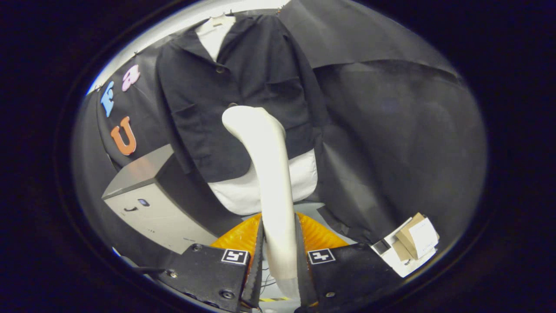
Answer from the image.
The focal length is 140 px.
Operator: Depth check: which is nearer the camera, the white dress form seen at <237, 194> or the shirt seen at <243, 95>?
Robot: The shirt is closest.
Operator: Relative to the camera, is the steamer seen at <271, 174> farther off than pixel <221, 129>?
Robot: no
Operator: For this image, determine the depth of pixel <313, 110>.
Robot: I'd say 14.6 inches.
